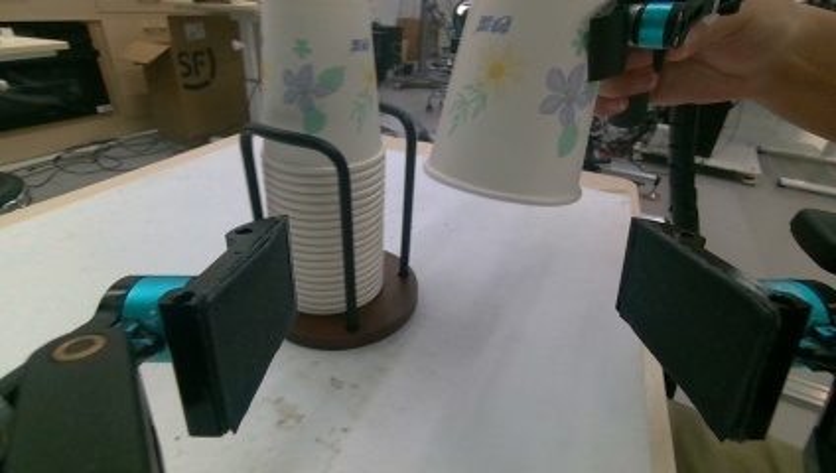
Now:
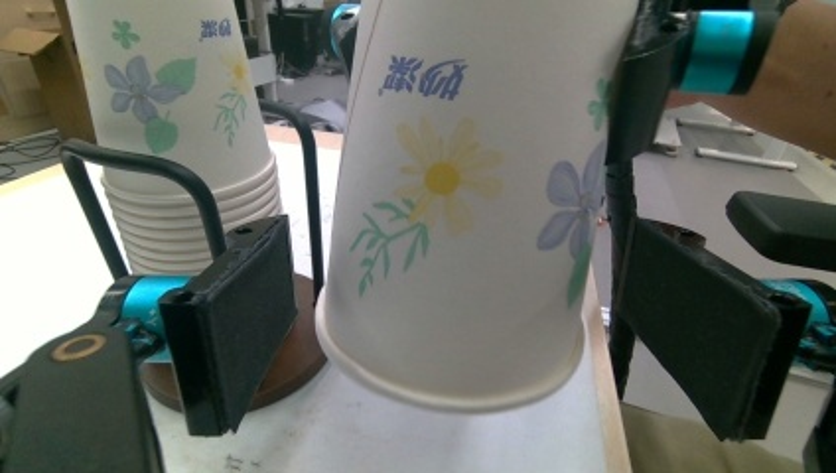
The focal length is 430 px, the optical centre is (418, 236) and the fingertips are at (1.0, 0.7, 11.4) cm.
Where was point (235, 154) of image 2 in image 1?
[361, 140]
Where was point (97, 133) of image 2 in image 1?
[266, 119]
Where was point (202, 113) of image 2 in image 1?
[344, 106]
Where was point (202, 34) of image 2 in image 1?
[351, 49]
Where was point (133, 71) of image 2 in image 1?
[303, 75]
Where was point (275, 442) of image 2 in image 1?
[367, 373]
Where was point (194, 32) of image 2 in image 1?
[346, 47]
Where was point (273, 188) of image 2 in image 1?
[381, 171]
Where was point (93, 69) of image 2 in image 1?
[275, 73]
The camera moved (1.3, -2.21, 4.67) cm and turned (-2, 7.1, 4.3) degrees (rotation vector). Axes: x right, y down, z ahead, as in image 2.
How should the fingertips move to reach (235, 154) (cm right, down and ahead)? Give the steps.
In image 1: (361, 140)
Lens distortion: small
With the camera's turn undone = (361, 140) rotated by (2, -7.1, -4.3) degrees = (297, 128)
Parallax in x = 297 − 235 = 62 px
Pixels from centre = 297 − 418 = -121 px
Depth = (focal length × move right − pixels from centre × move ahead) / parallax = (430 × 1.3 − (-121) × 4.67) / 62 = (559 − (-565.07)) / 62 = 1124.07 / 62 = 18.1 cm
Right of the camera = (x − centre x) × depth / focal length = (235 − 418) × 18.1 / 430 = -7.7 cm
Down from the camera = (y − centre y) × depth / focal length = (154 − 236) × 18.1 / 430 = -3.5 cm
Offset = (right, down, depth) − fingertips = (-7.7, -3.5, 18.1) − (1.0, 0.7, 11.4) = (-8.7, -4.2, 6.7) cm
Between the fingers? no
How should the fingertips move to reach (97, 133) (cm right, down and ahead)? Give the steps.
In image 1: (266, 119)
Lens distortion: small
With the camera's turn undone = (266, 119) rotated by (2, -7.1, -4.3) degrees = (191, 110)
Parallax in x = 191 − 97 = 94 px
Pixels from centre = 191 − 418 = -227 px
Depth = (focal length × move right − pixels from centre × move ahead) / parallax = (430 × 1.3 − (-227) × 4.67) / 94 = (559 − (-1060.09)) / 94 = 1619.09 / 94 = 17.2 cm
Right of the camera ≈ -13.0 cm
Down from the camera ≈ -4.2 cm
Offset = (right, down, depth) − fingertips = (-13.0, -4.2, 17.2) − (1.0, 0.7, 11.4) = (-14.0, -4.9, 5.8) cm
Between the fingers? no
